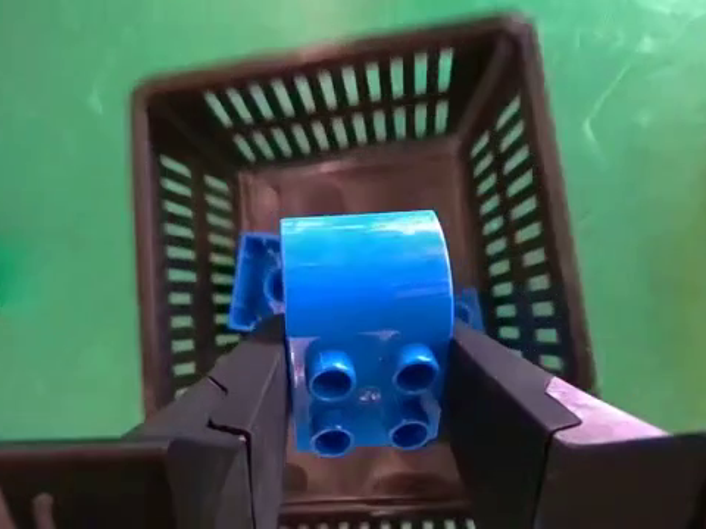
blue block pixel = x=362, y=318
